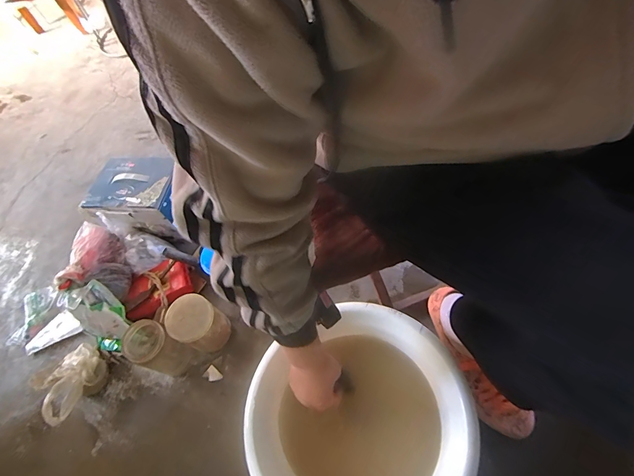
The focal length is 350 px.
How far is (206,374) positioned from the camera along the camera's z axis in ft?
2.19

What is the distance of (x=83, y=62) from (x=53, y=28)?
0.39m

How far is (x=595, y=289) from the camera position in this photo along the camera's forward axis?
427 millimetres

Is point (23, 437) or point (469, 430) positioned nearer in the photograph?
point (469, 430)

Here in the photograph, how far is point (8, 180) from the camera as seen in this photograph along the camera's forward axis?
1.08 meters

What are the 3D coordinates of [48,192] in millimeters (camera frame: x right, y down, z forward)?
(-801, -135, 1029)

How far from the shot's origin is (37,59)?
148.8 centimetres

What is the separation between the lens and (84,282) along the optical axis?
70.0 cm

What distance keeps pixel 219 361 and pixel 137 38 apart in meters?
0.63

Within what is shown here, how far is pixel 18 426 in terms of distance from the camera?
26.38 inches

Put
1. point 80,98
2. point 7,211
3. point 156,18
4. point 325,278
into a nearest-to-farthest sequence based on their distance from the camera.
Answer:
point 156,18 < point 325,278 < point 7,211 < point 80,98

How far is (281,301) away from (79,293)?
0.49 metres

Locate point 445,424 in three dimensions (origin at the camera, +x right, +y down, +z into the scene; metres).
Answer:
(0.182, 0.264, 0.488)

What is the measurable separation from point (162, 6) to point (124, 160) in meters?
0.82

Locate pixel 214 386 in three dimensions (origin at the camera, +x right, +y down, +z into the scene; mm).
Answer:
(-196, 283, 660)

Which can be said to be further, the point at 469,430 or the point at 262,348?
the point at 262,348

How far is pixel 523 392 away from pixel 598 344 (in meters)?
0.11

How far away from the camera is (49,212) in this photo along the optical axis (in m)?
0.96

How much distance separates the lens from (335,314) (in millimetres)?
490

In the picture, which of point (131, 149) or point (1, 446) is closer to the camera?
point (1, 446)

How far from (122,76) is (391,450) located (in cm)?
155.3

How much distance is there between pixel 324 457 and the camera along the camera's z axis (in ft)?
1.88

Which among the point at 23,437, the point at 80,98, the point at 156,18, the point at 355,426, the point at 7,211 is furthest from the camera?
the point at 80,98
